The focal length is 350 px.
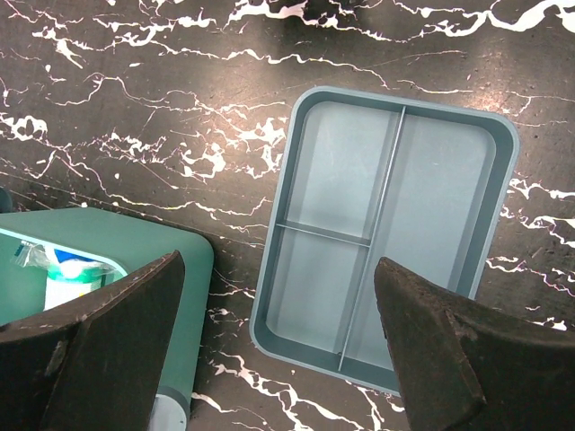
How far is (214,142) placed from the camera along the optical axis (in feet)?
1.005

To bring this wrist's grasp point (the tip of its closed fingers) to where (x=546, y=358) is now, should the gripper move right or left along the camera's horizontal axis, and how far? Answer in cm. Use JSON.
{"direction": "right", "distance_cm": 4.1}

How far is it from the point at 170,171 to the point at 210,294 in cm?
11.8

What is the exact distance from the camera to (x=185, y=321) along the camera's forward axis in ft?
0.908

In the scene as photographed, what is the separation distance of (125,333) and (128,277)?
0.023 meters

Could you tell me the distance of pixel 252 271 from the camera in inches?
12.28

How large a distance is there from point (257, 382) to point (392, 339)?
234 millimetres

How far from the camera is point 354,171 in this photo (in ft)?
0.926

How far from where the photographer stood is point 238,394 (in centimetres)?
32.9

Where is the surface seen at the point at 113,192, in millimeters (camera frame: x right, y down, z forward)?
(-159, -24, 334)

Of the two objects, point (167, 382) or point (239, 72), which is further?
point (239, 72)

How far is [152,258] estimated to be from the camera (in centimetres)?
21.9

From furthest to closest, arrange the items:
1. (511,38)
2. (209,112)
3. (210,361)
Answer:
(210,361)
(209,112)
(511,38)

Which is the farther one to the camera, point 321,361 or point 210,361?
point 210,361

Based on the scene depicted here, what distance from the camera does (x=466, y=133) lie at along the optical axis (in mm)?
260

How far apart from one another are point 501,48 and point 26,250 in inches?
15.08

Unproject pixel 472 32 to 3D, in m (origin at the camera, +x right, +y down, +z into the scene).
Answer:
(0.138, -0.134, 0.253)

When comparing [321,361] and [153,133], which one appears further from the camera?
[153,133]

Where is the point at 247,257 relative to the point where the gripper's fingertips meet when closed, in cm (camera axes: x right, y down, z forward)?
(-2.8, 1.6, 16.2)

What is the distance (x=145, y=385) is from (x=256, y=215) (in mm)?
203

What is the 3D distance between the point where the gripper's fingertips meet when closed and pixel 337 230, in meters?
0.150

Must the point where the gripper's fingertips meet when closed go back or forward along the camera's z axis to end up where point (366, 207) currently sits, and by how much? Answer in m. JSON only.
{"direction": "forward", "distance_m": 0.134}

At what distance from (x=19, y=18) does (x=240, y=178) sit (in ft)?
0.889

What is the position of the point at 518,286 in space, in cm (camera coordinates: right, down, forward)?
(18.0, 5.2, 26.5)

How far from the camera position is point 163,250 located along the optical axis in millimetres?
238

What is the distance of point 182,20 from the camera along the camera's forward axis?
300 mm

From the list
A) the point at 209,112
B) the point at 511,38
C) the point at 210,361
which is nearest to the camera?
the point at 511,38
